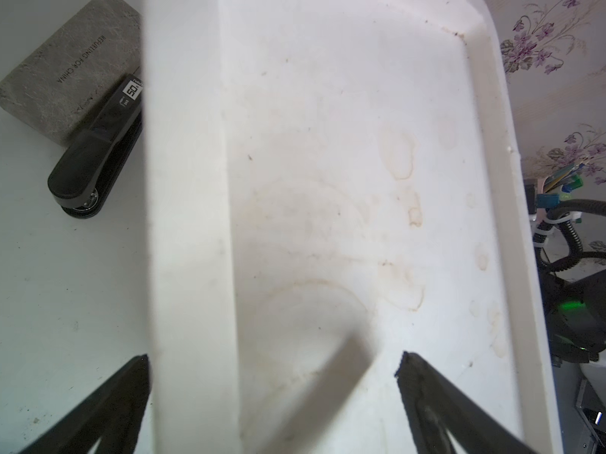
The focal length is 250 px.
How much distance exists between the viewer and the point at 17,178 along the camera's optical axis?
223 mm

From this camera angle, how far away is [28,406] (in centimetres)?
21.3

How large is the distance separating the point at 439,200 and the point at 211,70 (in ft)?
0.38

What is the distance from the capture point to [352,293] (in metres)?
0.10

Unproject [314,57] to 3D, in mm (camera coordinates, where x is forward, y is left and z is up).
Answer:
(102, -4, 63)

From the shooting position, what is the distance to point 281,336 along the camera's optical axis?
86mm

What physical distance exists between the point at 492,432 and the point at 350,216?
6.9cm

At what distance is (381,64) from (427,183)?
5.7cm

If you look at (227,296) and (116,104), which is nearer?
(227,296)

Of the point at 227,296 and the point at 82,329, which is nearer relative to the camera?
the point at 227,296

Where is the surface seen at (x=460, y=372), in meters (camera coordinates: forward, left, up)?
(0.132, -0.075, -0.066)

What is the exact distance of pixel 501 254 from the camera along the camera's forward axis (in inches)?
6.14

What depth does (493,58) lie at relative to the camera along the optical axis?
0.16 m

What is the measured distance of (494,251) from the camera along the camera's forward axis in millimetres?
156

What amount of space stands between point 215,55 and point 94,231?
26.8 cm

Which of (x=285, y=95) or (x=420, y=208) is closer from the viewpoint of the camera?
(x=285, y=95)

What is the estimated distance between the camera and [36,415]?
0.21m

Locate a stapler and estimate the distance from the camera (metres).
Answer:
(94, 157), 0.213 metres
